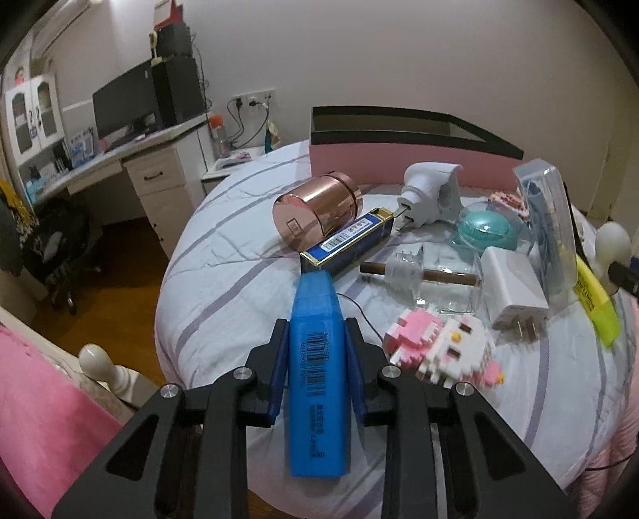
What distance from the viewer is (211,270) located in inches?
6.26

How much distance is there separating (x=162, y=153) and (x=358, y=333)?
3.543ft

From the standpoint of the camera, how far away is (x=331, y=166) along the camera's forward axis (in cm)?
23.8

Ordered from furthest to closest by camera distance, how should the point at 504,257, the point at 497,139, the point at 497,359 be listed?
the point at 497,139 → the point at 504,257 → the point at 497,359

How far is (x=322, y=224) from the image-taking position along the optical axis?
0.15m

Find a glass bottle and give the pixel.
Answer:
(435, 276)

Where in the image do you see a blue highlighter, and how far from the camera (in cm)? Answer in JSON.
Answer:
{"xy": [318, 359], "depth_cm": 9.5}

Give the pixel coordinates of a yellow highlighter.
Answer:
(595,308)

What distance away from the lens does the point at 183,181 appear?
917 millimetres

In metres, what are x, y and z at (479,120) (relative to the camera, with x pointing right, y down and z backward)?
(1.104, -0.948, -1.153)

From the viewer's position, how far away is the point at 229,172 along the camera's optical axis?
106.9cm

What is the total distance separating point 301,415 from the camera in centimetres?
8.2

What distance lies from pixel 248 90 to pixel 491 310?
1.48 m

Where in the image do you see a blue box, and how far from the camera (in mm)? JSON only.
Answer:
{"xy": [348, 240], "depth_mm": 151}

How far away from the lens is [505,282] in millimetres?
110

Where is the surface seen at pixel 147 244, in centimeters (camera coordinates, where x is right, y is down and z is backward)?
(-117.9, -13.1, -144.9)

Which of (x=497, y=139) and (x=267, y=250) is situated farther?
(x=497, y=139)

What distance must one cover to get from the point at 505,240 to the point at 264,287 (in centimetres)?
16.9

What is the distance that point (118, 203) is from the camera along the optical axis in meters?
1.54

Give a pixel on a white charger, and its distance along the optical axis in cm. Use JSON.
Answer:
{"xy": [513, 294], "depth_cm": 10.3}

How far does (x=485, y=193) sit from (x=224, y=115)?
1418mm

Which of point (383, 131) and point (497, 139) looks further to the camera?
point (497, 139)

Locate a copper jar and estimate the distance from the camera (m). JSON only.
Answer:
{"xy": [316, 210], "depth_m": 0.149}
